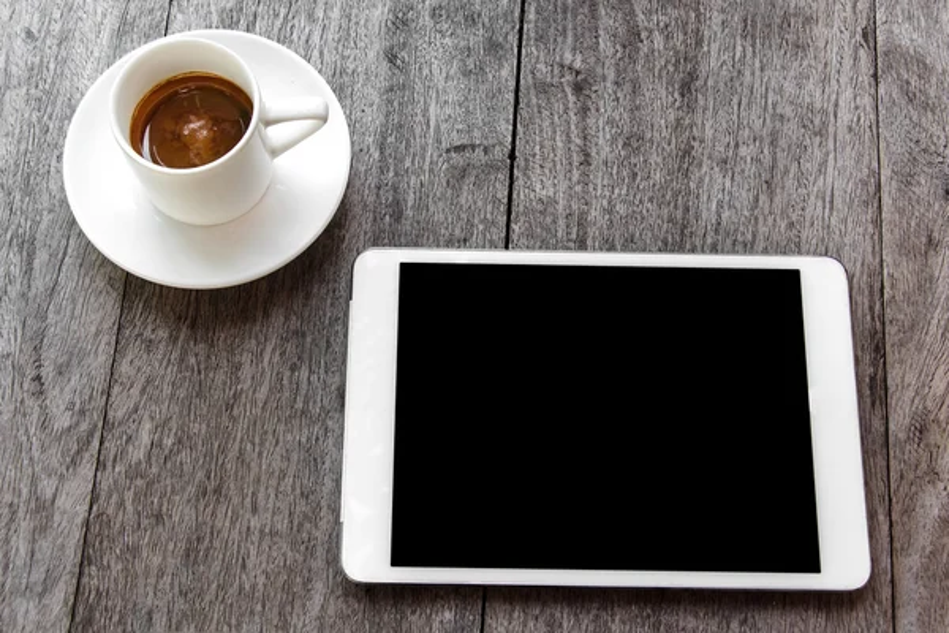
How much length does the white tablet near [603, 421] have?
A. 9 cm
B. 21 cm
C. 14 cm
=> B
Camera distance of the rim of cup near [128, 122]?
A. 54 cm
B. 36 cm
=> A
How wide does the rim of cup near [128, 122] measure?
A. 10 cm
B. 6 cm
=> B
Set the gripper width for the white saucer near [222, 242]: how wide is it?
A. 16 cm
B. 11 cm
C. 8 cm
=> B
